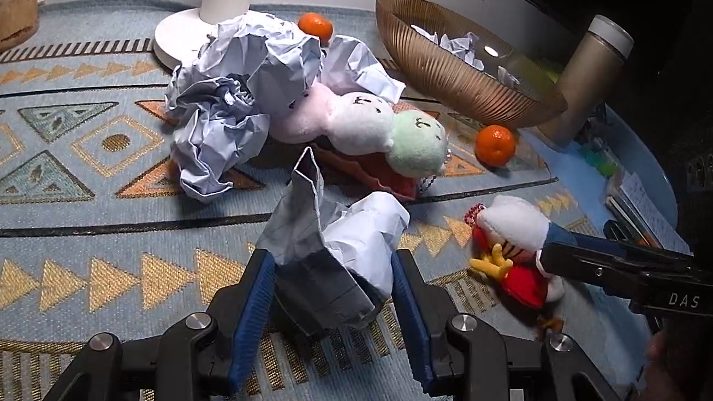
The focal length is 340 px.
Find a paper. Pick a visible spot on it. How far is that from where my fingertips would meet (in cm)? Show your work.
Where the fingertips would meet: pixel (328, 259), depth ≈ 13.1 cm
Paper: pixel (331, 251), depth ≈ 10.6 cm
Ahead = object depth - fingertip depth = 10.6 - 13.1 = -2.5 cm
Right of the fingertips ≈ 0.1 cm
Down from the fingertips ≈ -0.9 cm
Distance = sqrt(ahead^2 + right^2 + down^2) = sqrt((-2.5)^2 + 0.1^2 + (-0.9)^2) = 2.7 cm
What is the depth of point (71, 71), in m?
0.212
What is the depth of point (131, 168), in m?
0.171
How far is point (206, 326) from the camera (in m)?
0.073
